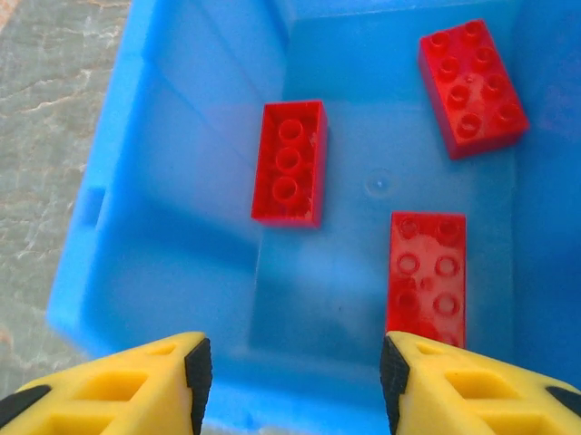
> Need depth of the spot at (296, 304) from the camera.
0.184 m
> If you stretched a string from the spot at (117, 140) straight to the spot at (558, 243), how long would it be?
0.164 m
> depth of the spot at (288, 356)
0.179 m
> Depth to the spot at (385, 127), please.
0.196 m
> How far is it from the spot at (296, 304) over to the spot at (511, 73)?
0.165 m
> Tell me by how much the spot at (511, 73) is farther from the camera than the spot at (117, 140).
0.083 m
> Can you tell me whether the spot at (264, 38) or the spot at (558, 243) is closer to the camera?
the spot at (558, 243)
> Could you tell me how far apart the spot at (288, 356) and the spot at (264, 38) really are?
0.169 m
